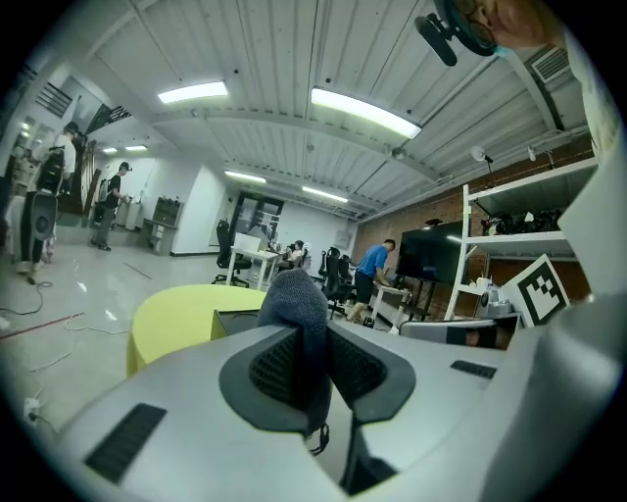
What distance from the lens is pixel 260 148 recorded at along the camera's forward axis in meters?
2.96

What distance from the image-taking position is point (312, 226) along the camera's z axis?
5.20 meters

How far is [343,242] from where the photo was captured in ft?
17.30

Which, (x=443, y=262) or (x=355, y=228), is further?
(x=355, y=228)

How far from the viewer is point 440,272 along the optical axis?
1.47 metres

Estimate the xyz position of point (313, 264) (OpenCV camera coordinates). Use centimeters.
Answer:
(8.9, 57.3, 520.8)

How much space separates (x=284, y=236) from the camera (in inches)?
202.32

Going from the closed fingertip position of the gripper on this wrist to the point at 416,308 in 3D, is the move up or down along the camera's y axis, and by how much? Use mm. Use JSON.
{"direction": "down", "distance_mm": 772}

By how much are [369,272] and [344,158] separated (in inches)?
89.12

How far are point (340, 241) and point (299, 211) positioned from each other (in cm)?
182.5

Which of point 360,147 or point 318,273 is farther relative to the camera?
point 318,273

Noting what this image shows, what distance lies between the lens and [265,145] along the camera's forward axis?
2.82 metres

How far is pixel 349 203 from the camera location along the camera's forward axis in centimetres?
487.3

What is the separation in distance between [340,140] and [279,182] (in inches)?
122.78

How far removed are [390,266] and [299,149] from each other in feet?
10.68

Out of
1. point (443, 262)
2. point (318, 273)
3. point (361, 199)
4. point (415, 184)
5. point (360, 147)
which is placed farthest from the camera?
point (318, 273)

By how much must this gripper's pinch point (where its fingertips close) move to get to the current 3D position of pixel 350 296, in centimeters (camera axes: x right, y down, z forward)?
(62.5, 74.2, 221.4)

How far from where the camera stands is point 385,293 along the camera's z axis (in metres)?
3.07

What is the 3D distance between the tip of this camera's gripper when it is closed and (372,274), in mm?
2360

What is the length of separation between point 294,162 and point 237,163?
6.126 ft

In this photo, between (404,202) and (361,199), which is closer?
(404,202)

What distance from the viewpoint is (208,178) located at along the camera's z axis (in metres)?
3.40

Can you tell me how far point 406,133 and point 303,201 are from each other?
13.482 feet

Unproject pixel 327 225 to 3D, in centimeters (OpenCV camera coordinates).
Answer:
(57.9, -78.6, 524.5)

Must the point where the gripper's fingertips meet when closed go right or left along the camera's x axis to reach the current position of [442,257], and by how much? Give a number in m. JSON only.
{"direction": "right", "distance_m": 1.604}

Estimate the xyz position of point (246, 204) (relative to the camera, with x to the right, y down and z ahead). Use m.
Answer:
(-2.392, -1.606, 5.116)

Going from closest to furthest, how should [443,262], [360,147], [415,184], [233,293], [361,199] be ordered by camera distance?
[233,293]
[443,262]
[360,147]
[415,184]
[361,199]
